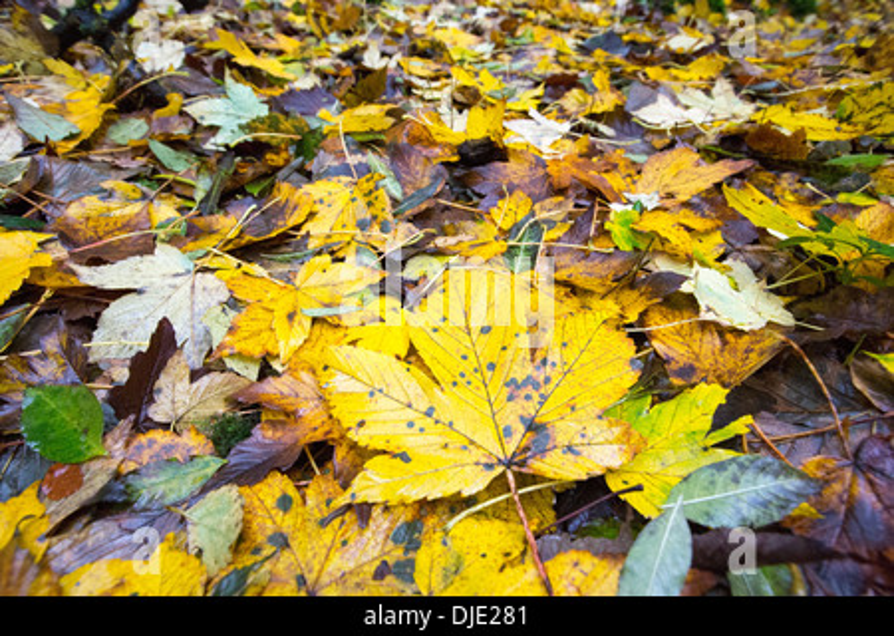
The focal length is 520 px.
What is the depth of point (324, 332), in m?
0.32
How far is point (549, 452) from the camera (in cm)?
25.4
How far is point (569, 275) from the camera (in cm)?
33.3
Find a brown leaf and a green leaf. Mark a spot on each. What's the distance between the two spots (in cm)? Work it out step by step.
Brown leaf: pixel (706, 344), depth ≈ 30.2 cm
Green leaf: pixel (742, 491), depth ≈ 23.1 cm
Gap in the image plane ≈ 6.5 cm
Depth gap = 30.2 - 23.1 = 7.1 cm
Distance = √(gap in the image plane² + depth gap²) = √(6.5² + 7.1²) = 9.6 cm
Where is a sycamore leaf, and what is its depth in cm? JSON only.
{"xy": [485, 398], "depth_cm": 27.1}
